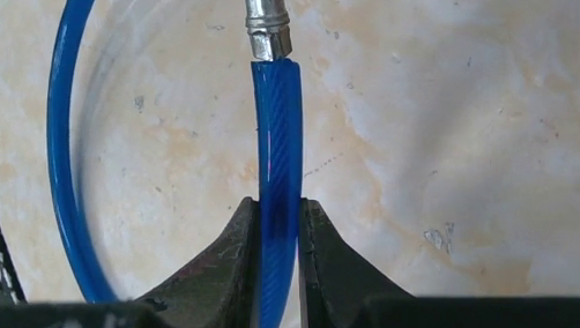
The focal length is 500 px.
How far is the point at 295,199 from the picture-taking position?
0.461ft

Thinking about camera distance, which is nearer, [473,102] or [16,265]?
[473,102]

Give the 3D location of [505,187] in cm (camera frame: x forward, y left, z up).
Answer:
(17.2, -7.5, -0.8)

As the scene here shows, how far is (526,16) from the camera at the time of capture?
0.166m

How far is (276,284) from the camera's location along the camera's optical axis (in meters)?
0.150

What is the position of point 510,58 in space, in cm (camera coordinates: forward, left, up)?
(16.9, -7.6, 3.7)

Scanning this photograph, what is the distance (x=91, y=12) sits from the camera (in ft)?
0.950

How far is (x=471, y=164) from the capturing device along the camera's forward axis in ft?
0.584

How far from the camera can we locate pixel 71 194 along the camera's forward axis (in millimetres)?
298

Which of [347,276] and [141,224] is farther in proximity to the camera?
[141,224]

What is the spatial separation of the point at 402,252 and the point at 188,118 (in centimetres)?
12.4

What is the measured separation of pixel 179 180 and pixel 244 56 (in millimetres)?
73

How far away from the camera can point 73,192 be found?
29.9 centimetres

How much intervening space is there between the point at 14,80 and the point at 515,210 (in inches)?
12.64

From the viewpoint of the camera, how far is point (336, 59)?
0.205 m

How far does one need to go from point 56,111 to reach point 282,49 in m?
0.211
